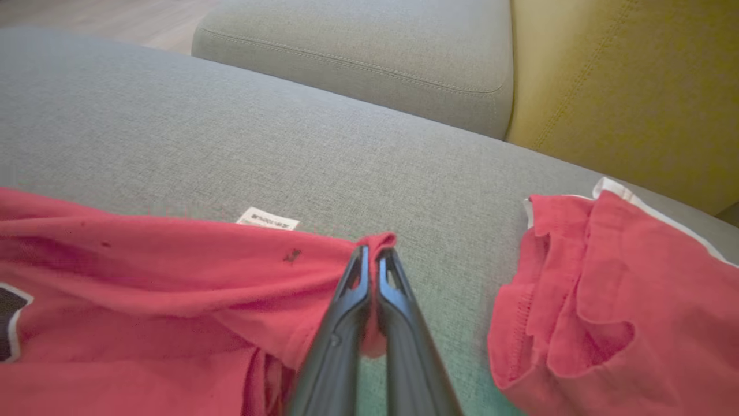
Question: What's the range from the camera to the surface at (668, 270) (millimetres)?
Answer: The depth is 133 millimetres.

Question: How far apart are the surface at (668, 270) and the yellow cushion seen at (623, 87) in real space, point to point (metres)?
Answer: Estimated: 0.274 metres.

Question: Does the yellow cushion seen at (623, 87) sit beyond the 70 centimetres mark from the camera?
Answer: no

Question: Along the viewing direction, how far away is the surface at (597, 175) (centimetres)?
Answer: I'd say 28.0 centimetres.

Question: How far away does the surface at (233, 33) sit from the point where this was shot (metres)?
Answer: That's 0.440 metres.

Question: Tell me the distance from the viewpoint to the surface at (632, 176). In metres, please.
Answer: 0.358 metres.

